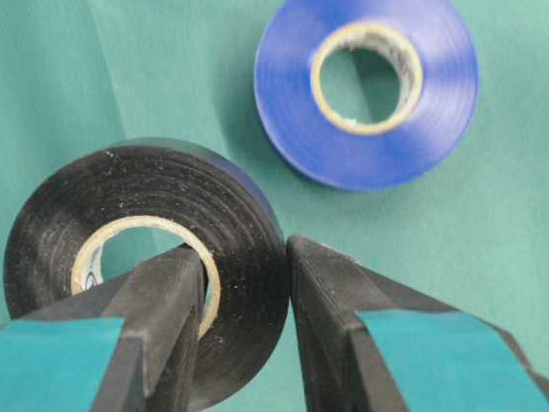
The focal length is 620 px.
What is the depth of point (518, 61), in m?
0.224
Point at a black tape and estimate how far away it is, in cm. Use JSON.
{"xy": [176, 181], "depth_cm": 13.6}
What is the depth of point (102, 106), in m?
0.225
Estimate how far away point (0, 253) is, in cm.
22.4
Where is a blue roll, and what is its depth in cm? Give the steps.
Location: (422, 36)
Endpoints: (255, 95), (476, 95)
Size in the image = 476 − 255 = 221 px
True size ≈ 7.4 cm
Depth = focal length × true size / size in the image = 620 × 7.4 / 221 = 20.8 cm
